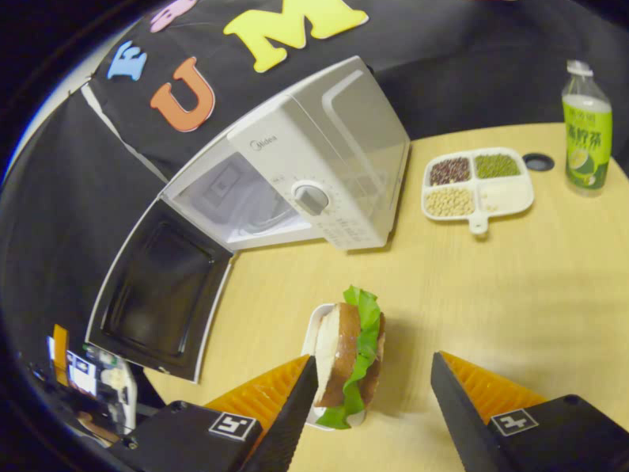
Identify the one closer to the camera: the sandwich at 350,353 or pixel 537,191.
the sandwich at 350,353

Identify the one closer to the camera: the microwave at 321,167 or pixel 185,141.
the microwave at 321,167

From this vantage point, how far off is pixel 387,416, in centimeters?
18.2 centimeters

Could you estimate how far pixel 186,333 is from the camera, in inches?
16.9 inches

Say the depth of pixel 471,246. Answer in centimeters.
25.1 centimeters

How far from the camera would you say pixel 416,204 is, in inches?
13.8 inches

